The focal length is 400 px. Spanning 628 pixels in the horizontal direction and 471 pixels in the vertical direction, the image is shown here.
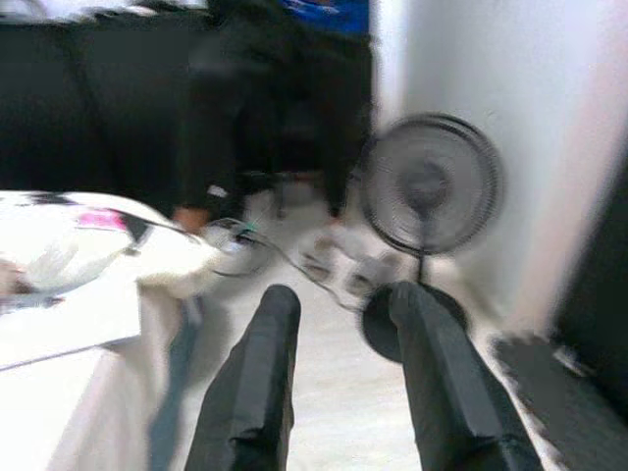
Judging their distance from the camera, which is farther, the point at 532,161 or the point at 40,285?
the point at 532,161

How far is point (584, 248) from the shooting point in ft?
3.190

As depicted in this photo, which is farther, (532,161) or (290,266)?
(290,266)

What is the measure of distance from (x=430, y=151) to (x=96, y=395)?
0.823m

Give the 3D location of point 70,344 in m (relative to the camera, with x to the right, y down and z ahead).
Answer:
(-0.386, 0.176, 0.627)

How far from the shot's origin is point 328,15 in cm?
101.5

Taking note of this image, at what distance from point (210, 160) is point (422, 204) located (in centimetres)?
51.8

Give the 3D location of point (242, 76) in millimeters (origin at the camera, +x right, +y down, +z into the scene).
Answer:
(-166, -354, 906)

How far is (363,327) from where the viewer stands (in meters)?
1.194

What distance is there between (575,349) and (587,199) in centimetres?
40.2

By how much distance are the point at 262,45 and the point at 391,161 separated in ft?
1.336

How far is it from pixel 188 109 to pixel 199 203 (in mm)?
230

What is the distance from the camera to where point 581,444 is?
885mm

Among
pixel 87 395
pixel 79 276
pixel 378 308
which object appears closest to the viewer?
pixel 87 395

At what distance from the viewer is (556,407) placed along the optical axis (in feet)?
3.130

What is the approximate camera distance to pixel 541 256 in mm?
994

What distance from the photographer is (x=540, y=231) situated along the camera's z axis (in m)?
0.952

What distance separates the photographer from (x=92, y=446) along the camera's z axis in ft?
1.844

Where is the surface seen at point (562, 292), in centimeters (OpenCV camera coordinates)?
(65.5, 15.9, 106.1)

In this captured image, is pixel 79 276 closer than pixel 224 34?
Yes

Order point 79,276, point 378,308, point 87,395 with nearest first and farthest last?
point 87,395
point 79,276
point 378,308

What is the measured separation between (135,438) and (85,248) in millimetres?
334

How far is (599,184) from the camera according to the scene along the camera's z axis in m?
0.891
